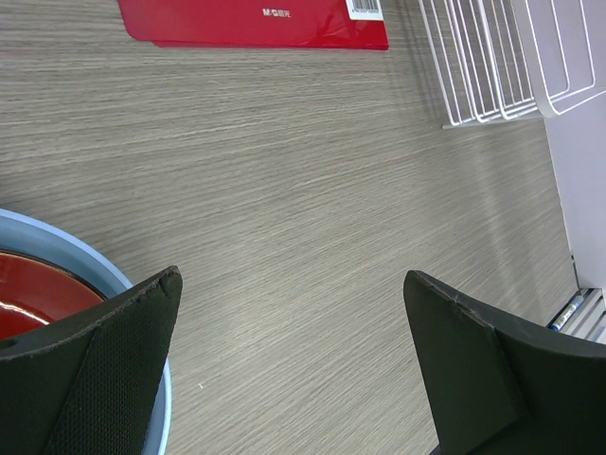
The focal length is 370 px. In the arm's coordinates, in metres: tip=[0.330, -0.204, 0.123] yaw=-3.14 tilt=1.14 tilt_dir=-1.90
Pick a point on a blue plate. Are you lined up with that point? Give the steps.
Blue plate: pixel (57, 248)
Spot straight below the gripper: (199, 280)
Gap right in the image ≈ -0.079 m
Gap up in the image ≈ 0.013 m
Image right, in the arm's axes = (cos(yaw), sin(yaw)) = (cos(-3.14), sin(-3.14)) = (-1.000, -0.002)
Image up, in the arm's axes = (-sin(yaw), cos(yaw)) = (0.002, -1.000)
Move = gap right · image right + gap up · image up = -0.079 · (-1.000, -0.002) + 0.013 · (0.002, -1.000) = (0.079, -0.013) m
Goal = tip + move = (0.330, -0.204) + (0.079, -0.013) = (0.409, -0.217) m
Distance to move = √(0.079² + (-0.013)²) = 0.080 m
Lined up (within 0.02 m)? 0.080 ≥ 0.02, so no
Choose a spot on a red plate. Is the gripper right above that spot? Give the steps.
Red plate: pixel (33, 295)
Spot straight below the gripper: (199, 280)
Gap right in the image ≈ -0.086 m
Gap up in the image ≈ -0.008 m
Image right, in the arm's axes = (cos(yaw), sin(yaw)) = (cos(-3.14), sin(-3.14)) = (-1.000, -0.002)
Image up, in the arm's axes = (-sin(yaw), cos(yaw)) = (0.002, -1.000)
Move = gap right · image right + gap up · image up = -0.086 · (-1.000, -0.002) + (-0.008) · (0.002, -1.000) = (0.086, 0.008) m
Goal = tip + move = (0.330, -0.204) + (0.086, 0.008) = (0.416, -0.196) m
Distance to move = √(0.086² + 0.008²) = 0.086 m
Lined up (within 0.02 m)? 0.086 ≥ 0.02, so no
